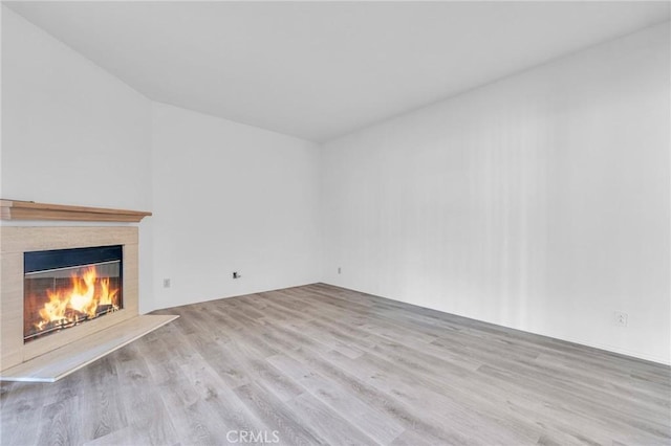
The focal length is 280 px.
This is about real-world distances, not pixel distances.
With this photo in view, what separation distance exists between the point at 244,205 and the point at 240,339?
2279 mm

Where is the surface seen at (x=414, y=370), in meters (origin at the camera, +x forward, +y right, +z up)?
(2.12, 0.60, -1.12)

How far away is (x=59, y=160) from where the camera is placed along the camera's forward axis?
2.46 metres

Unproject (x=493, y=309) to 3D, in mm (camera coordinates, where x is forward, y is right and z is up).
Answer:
(3094, 1751, -960)

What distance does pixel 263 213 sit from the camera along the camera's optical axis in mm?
4629

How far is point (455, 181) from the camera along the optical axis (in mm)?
3439

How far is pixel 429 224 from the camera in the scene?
3.71 metres

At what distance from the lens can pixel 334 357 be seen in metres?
2.31

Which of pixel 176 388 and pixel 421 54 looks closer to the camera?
pixel 176 388

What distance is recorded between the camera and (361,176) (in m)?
4.68

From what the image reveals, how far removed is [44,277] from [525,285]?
4418 mm

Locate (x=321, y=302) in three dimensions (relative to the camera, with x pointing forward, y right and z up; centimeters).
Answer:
(401, -20, -114)

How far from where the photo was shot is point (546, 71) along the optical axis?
8.94ft

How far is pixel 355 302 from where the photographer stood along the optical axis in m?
4.03

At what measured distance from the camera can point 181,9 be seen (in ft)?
6.68

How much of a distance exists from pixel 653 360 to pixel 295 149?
4971 mm

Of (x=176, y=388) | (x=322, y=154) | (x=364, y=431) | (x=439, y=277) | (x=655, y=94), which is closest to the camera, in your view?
(x=364, y=431)

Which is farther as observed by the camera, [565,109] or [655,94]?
[565,109]

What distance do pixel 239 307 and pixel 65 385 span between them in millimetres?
1909

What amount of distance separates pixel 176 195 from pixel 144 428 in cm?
289

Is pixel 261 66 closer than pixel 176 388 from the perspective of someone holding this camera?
No

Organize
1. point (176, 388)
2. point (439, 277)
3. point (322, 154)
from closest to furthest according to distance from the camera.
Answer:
1. point (176, 388)
2. point (439, 277)
3. point (322, 154)

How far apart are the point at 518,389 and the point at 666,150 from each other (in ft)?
7.15
